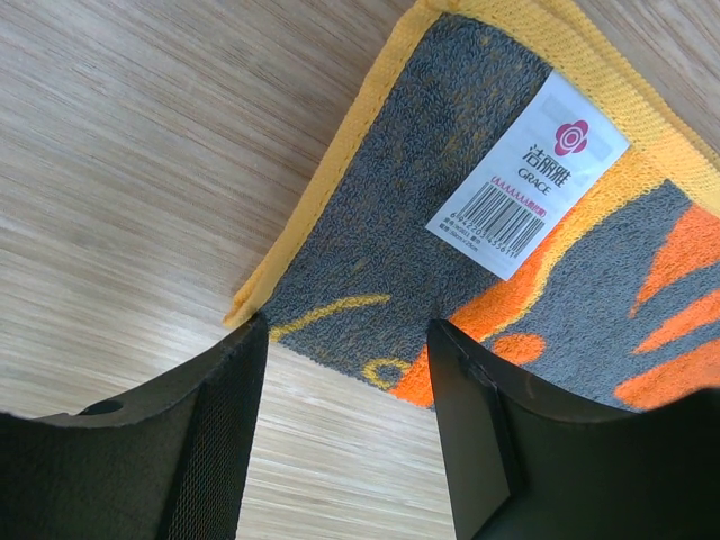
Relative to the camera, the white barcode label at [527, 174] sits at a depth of 12.1 cm.
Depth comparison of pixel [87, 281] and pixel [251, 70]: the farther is pixel [87, 281].
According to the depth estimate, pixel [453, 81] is 10.7 cm from the camera.
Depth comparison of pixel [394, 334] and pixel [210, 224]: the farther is pixel [394, 334].
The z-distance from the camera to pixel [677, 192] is 13.2 cm.
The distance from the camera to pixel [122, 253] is 13.1 cm.
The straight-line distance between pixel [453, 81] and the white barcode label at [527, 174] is 3.3 cm.
